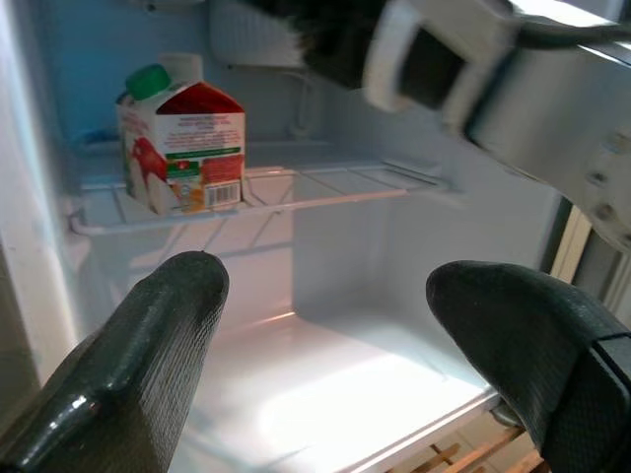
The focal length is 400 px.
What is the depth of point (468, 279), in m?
0.092
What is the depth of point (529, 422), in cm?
7.4
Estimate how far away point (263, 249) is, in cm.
43.9
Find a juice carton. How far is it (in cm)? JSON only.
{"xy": [182, 148], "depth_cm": 27.8}
